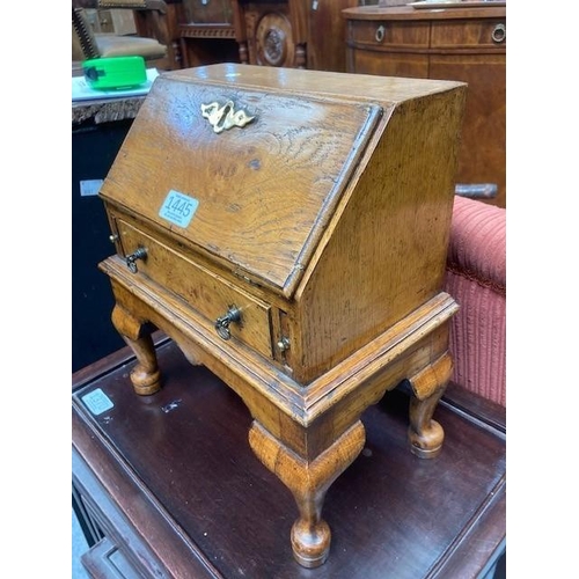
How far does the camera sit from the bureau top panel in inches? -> 34.6 inches.
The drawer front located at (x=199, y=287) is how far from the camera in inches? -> Maybe 36.6 inches.
